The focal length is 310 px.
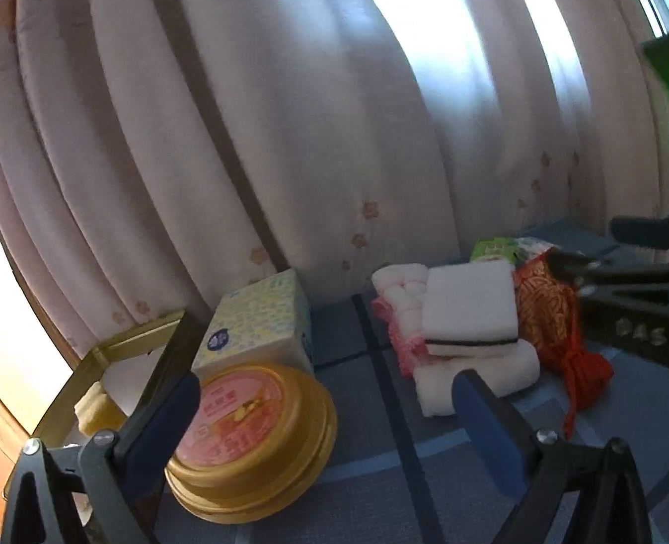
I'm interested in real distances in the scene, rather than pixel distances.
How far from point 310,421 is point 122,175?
0.304m

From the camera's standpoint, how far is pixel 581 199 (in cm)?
32.8

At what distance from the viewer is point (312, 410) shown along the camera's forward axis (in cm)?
15.5

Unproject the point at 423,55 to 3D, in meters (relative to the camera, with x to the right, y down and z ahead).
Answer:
(0.092, -0.223, 0.246)

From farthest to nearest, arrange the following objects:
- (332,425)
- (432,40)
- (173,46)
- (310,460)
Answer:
(432,40)
(173,46)
(332,425)
(310,460)

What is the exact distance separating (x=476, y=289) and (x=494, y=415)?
10.9cm

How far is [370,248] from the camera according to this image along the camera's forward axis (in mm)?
333

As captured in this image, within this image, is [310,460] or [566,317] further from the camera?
[566,317]

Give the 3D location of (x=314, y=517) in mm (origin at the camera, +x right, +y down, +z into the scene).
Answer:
(-10, 138, 131)

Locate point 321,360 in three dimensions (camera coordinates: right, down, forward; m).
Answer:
(-0.011, 0.078, 0.260)

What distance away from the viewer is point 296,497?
0.394 feet

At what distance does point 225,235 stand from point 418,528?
0.991 ft

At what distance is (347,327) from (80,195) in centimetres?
31.9

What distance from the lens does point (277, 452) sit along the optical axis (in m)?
0.128

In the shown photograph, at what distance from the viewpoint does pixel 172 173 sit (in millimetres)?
261

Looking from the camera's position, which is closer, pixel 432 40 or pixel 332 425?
pixel 332 425

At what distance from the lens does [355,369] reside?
0.238 m

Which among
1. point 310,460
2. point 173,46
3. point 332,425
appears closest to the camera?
point 310,460

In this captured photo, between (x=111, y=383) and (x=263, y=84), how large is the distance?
15.98 inches

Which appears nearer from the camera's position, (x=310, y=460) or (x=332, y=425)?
(x=310, y=460)

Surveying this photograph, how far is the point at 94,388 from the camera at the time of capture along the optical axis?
8.13 inches

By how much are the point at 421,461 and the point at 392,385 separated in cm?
6.9

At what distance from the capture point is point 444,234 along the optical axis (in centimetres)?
33.2
